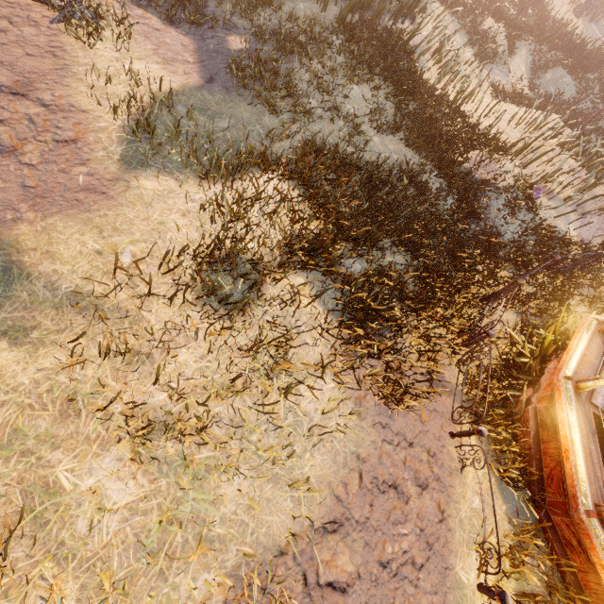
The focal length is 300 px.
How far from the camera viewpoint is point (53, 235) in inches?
156

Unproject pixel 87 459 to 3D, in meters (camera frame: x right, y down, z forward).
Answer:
(-2.15, 1.58, 3.03)

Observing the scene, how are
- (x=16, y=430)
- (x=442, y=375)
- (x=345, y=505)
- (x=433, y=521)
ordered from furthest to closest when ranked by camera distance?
(x=442, y=375)
(x=433, y=521)
(x=345, y=505)
(x=16, y=430)

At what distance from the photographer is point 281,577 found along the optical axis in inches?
126

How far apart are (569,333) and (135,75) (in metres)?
10.5

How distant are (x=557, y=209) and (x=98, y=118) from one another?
44.4 feet

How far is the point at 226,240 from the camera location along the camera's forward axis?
4.74m

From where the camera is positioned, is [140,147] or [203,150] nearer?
[140,147]

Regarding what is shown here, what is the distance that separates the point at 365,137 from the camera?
837 centimetres

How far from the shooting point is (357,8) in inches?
389

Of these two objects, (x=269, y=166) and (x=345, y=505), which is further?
(x=269, y=166)

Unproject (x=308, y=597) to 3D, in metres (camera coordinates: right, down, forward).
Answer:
(0.07, 3.18, 3.24)

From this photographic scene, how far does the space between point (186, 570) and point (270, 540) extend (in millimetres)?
859

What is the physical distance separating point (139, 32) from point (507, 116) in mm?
13252

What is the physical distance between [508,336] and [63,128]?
10400mm

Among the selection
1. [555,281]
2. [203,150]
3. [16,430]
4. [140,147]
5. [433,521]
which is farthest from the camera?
[555,281]

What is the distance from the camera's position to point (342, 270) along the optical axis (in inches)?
199

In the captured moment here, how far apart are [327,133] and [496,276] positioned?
19.7ft

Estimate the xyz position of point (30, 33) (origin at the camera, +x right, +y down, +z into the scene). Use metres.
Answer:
(-4.97, -4.91, 5.53)

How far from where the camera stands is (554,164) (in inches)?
468

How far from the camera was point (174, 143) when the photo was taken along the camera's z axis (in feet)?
17.4

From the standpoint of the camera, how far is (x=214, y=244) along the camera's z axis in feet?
14.6

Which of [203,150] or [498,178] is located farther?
[498,178]
